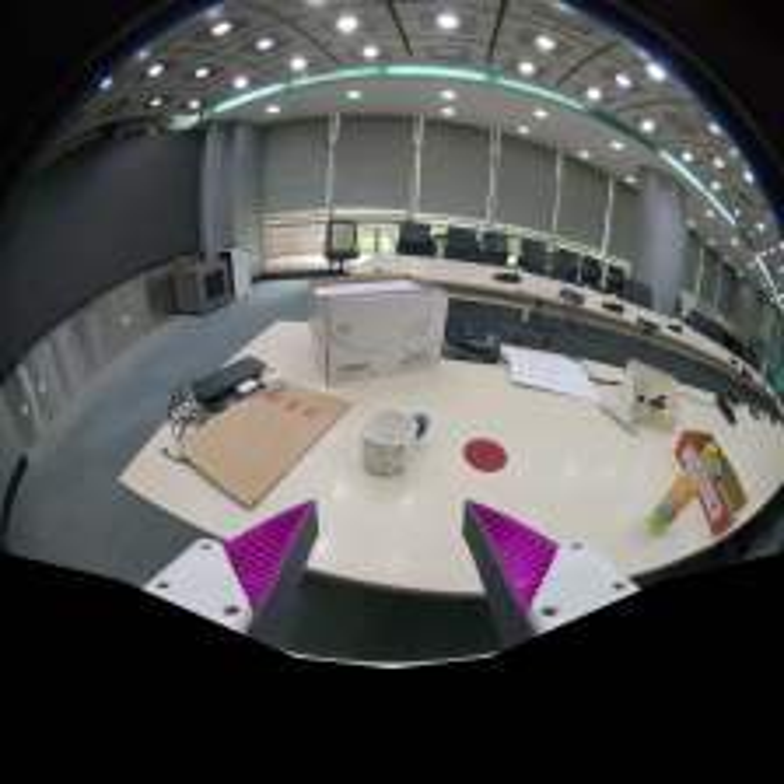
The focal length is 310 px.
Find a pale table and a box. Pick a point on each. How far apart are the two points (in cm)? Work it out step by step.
Pale table: at (526, 491), depth ≈ 49.9 cm
Box: at (376, 334), depth ≈ 72.0 cm
Offset across the image ≈ 42.6 cm
Depth offset = 72.0 - 49.9 = 22.1 cm
Total distance = √(offset across the image² + depth offset²) = √(42.6² + 22.1²) = 48.0 cm
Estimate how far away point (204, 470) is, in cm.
47.4
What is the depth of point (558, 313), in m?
1.87
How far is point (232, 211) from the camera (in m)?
3.49
